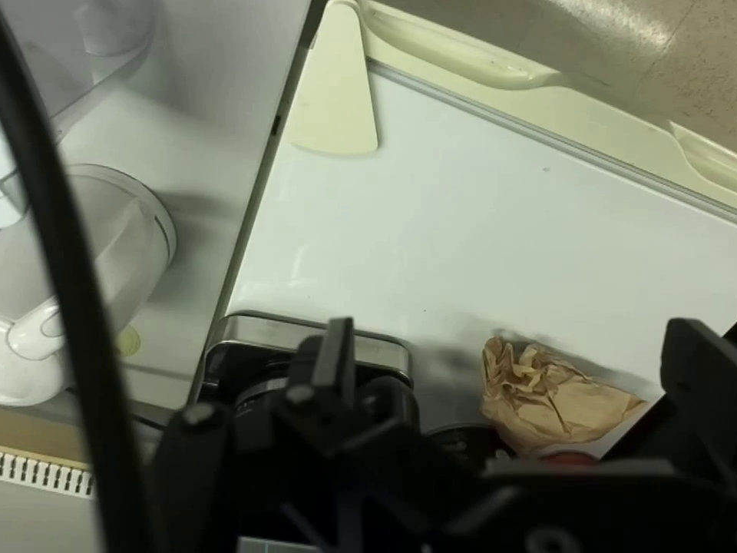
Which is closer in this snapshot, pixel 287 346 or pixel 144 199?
pixel 287 346

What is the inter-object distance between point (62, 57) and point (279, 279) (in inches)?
9.76

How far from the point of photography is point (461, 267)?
52.8cm

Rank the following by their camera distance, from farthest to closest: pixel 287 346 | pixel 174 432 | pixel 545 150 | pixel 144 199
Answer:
1. pixel 144 199
2. pixel 287 346
3. pixel 545 150
4. pixel 174 432

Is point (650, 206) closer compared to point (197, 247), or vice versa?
point (650, 206)

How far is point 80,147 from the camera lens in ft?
2.135

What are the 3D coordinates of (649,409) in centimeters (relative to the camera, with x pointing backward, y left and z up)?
(-61.0, -31.3, -14.9)

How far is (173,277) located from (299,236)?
11.78 inches

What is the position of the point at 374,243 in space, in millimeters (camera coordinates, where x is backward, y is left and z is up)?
(-522, -6, 30)

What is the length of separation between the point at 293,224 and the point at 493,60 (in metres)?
0.222

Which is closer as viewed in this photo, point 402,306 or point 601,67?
point 402,306

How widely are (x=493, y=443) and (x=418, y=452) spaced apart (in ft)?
1.854

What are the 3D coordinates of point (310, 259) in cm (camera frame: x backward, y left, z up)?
(-53.8, 5.4, 1.6)

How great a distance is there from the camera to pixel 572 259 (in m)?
0.512

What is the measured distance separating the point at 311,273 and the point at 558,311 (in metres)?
0.246

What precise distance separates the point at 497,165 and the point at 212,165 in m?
0.349

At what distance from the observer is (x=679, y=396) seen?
0.146 metres

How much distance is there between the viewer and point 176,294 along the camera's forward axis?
2.517ft

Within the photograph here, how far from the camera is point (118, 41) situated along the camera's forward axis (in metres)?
0.507

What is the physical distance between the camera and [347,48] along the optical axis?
404 mm

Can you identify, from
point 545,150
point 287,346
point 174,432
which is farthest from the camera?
point 287,346

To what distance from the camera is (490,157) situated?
46.2 centimetres

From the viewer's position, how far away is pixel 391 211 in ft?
1.640
